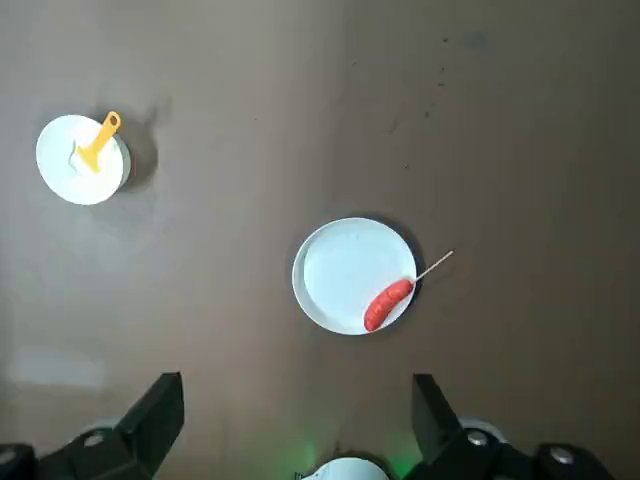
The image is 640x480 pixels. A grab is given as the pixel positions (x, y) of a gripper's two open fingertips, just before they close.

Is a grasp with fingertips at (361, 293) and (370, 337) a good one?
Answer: Yes

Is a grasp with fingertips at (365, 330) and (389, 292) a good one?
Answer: No

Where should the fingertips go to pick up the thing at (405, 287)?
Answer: [[367, 292], [386, 331]]

